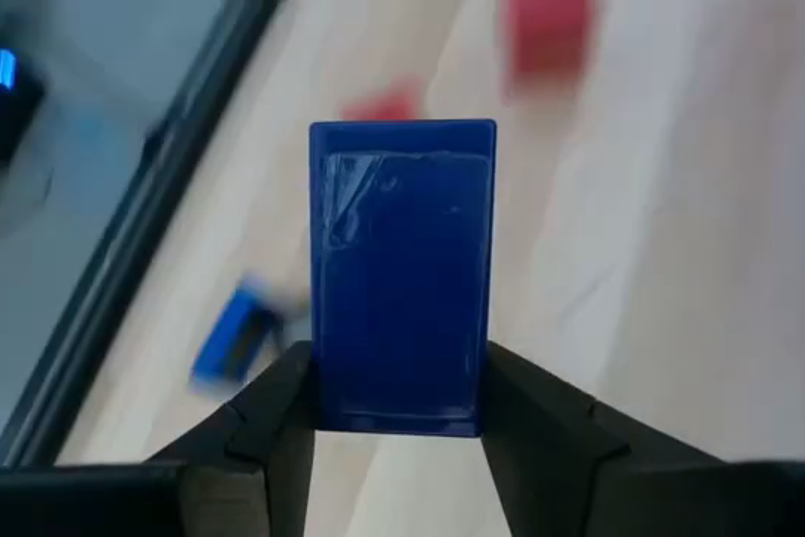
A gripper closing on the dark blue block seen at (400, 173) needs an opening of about 3.4 centimeters.
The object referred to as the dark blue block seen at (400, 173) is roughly 6.0 centimeters long.
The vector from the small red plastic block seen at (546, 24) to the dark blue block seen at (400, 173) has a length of 21.3 centimeters.
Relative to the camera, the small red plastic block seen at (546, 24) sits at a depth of 24.7 centimeters.
